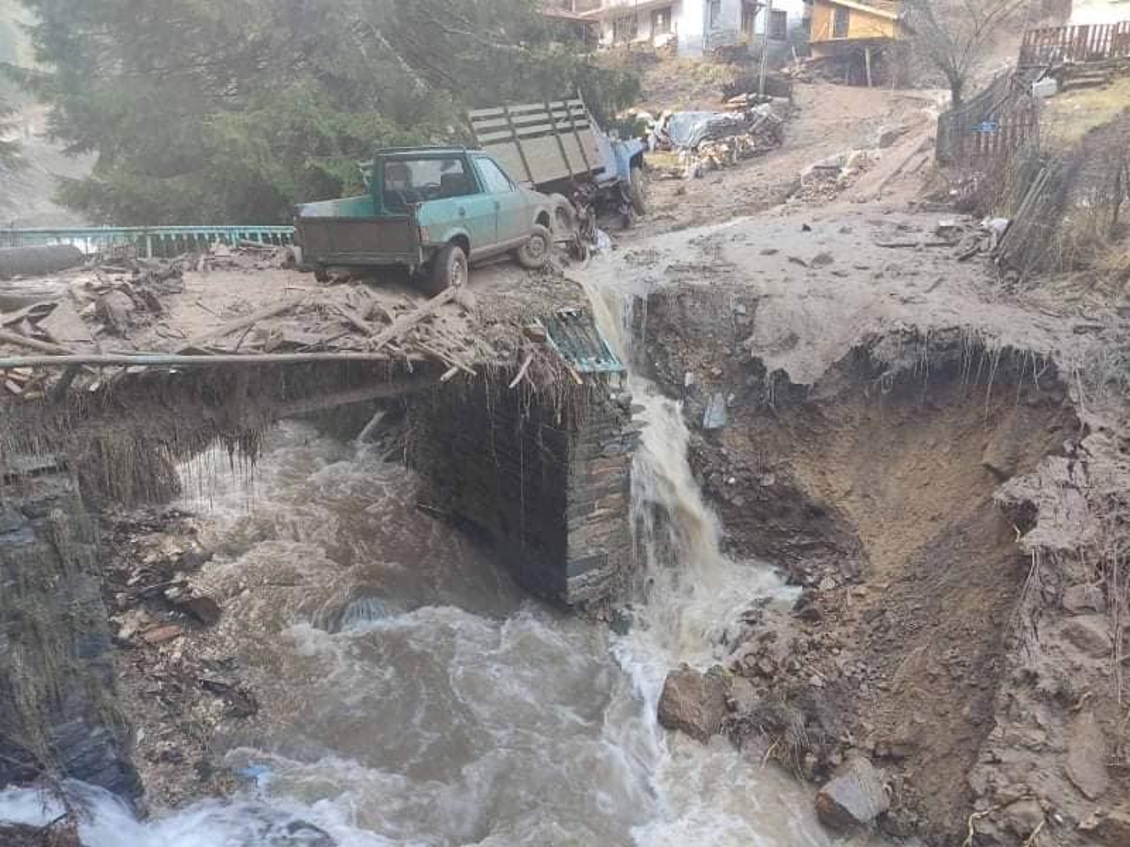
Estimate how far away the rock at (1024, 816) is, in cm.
561.3
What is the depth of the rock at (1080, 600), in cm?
635.2
